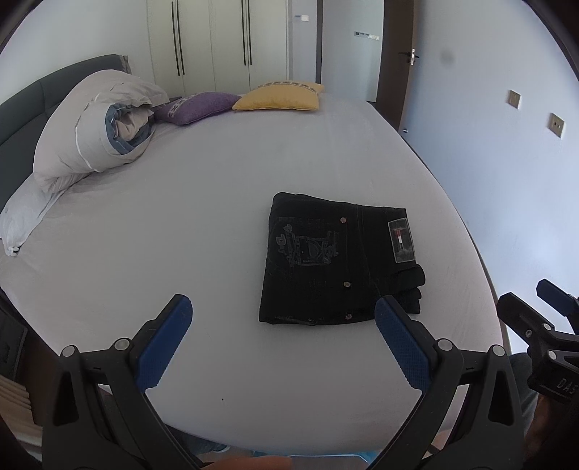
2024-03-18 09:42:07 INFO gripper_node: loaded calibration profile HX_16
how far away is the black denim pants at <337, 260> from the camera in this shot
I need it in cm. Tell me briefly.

The estimated depth of the black denim pants at <337, 260> from the camera is 40.2 cm.

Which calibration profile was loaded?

The loaded calibration profile was HX_16.

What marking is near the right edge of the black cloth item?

It has a lighter rectangular patch there.

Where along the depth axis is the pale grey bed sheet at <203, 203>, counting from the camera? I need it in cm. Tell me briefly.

The pale grey bed sheet at <203, 203> lies at roughly 59.2 cm from the camera.

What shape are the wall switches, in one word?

Square

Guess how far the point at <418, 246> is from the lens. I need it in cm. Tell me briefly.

The depth of the point at <418, 246> is 46.5 cm.

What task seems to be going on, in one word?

Folding

